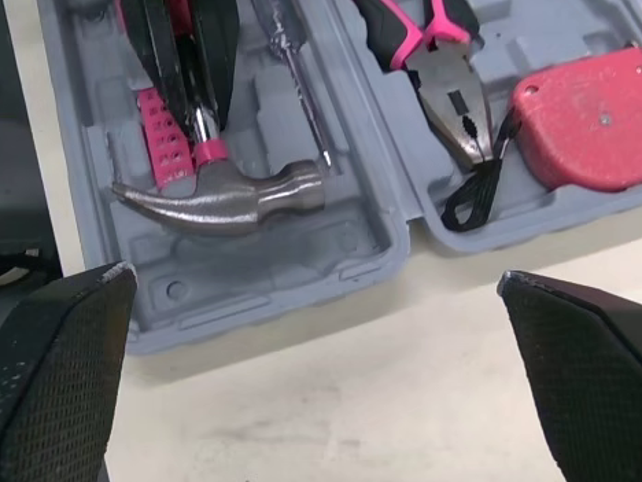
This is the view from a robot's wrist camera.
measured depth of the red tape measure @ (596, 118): 21.8cm
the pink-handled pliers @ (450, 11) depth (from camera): 23.3cm
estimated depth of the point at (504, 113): 22.9cm
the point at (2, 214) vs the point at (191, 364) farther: the point at (2, 214)
